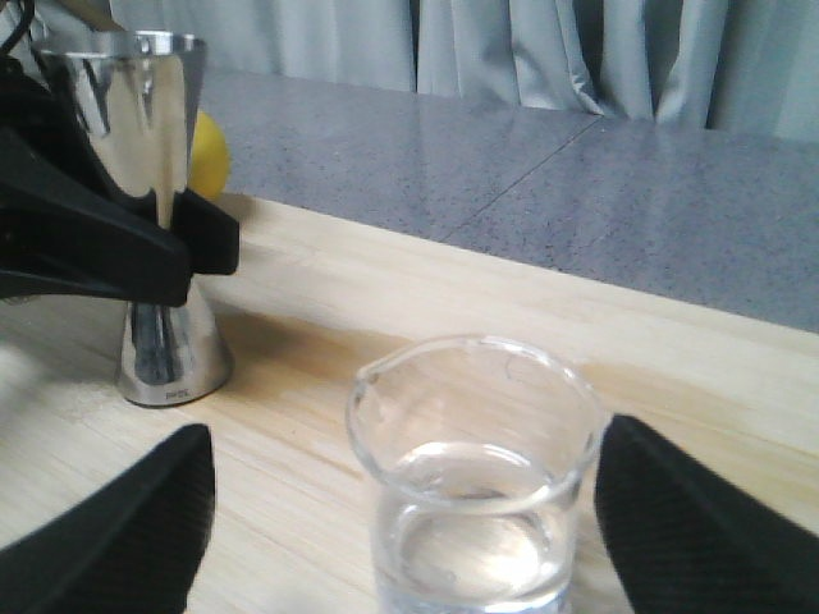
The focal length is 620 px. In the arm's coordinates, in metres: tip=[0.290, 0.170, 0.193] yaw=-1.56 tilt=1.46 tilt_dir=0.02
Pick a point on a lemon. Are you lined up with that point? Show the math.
Lemon: at (209, 150)
Going straight down, the gripper lands at: (423, 528)
Offset right in the image ≈ -0.102 m
Offset up in the image ≈ 0.234 m
Image right, in the arm's axes = (cos(yaw), sin(yaw)) = (cos(-1.56), sin(-1.56)) = (0.011, -1.000)
Image up, in the arm's axes = (-sin(yaw), cos(yaw)) = (1.000, 0.011)
Move = offset right × image right + offset up × image up = -0.102 × (0.011, -1.000) + 0.234 × (1.000, 0.011) = (0.233, 0.105) m
Target = tip + move = (0.290, 0.170) + (0.233, 0.105) = (0.523, 0.275) m
Distance to move = √(0.233² + 0.105²) = 0.256 m
Lined up (within 0.02 m)? 0.256 ≥ 0.02, so no
